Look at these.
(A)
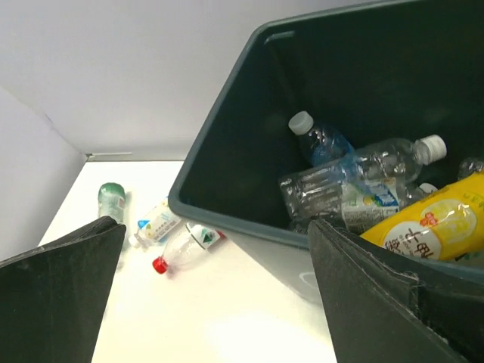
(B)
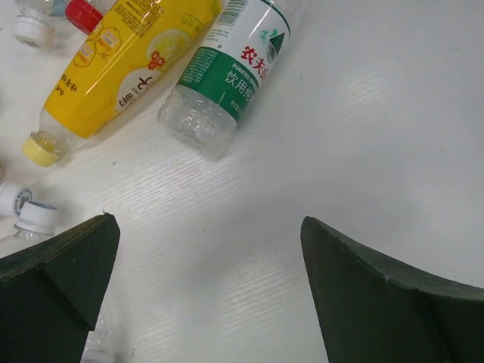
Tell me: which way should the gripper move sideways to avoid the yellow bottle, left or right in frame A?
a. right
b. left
b.
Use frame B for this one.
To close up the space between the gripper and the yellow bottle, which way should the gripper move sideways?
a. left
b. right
a.
